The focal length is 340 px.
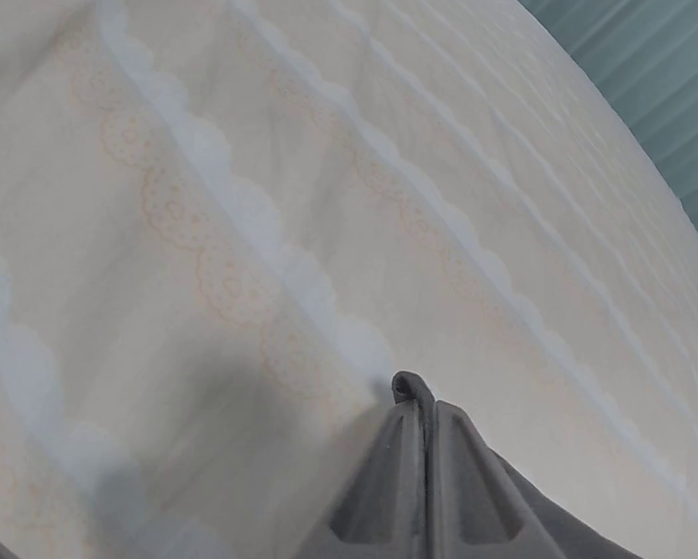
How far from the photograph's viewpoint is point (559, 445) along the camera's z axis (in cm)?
13.4

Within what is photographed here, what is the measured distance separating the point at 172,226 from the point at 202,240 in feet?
0.033

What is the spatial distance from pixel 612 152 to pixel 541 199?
0.376 m

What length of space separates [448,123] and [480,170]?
3.8 cm

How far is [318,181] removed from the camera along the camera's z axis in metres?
0.131

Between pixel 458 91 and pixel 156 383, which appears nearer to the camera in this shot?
pixel 156 383

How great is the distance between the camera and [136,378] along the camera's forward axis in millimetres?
83

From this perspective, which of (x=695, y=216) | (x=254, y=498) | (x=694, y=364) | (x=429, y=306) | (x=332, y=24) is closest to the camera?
(x=254, y=498)

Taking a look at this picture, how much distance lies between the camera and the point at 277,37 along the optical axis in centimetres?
15.4

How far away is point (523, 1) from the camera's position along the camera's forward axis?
90.8 cm

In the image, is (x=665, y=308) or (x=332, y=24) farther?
(x=665, y=308)

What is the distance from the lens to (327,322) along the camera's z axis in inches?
4.42

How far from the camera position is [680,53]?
636 millimetres

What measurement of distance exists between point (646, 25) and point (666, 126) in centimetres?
37.2

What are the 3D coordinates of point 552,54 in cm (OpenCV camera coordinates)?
(42.4, -48.3, 55.6)

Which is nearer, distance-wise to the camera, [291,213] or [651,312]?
[291,213]

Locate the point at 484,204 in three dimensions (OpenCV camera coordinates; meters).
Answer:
(0.074, -0.041, 0.177)

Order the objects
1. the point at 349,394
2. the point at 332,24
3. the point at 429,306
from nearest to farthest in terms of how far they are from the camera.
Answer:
the point at 349,394
the point at 429,306
the point at 332,24

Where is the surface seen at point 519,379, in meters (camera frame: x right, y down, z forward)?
(0.073, 0.046, 0.139)

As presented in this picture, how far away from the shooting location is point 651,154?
2.957ft

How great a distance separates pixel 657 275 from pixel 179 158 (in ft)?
1.459

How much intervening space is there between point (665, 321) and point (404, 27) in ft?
1.227

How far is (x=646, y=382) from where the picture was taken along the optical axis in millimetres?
191
